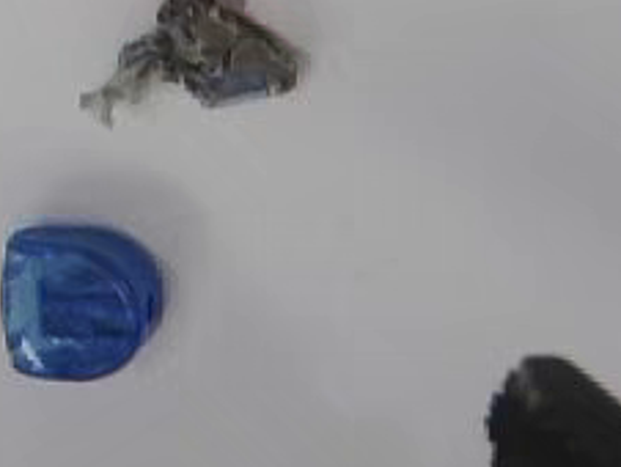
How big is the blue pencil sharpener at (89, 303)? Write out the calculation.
Actual span ≈ 4.0 cm
Opposite edges: (4, 303), (160, 303)
Span in the image = 160 - 4 = 156 px
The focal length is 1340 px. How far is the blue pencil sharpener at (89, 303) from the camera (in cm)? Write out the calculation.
Distance = focal length × actual span / span in the image = 1340 × 4.0 / 156 = 34.4 cm
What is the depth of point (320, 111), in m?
0.330
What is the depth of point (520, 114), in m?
0.316
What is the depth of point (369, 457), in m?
0.341
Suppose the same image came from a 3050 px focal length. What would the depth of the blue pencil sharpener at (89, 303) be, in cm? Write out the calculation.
Distance = focal length × actual span / span in the image = 3050 × 4.0 / 156 = 78.2 cm
